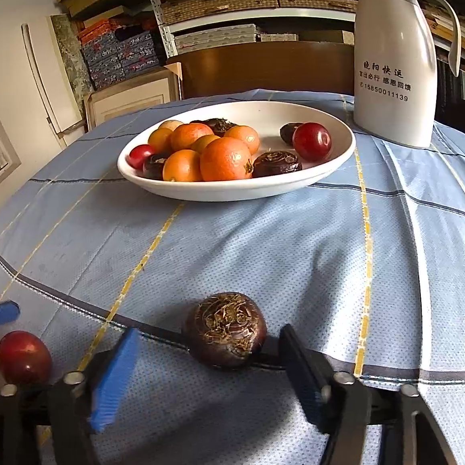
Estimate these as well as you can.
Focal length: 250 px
[INFO] width of the dark chestnut at pixel x=225, y=328 in scene (centimeters): 3.9
[INFO] depth of the orange at pixel x=225, y=159 (centimeters): 17.0
[INFO] proximity winner the dark chestnut at pixel x=225, y=328 vs the white plate at pixel x=267, y=116: dark chestnut
[INFO] true distance the orange at pixel x=225, y=159 to the dark chestnut at pixel x=225, y=328 (centimeters): 12.2
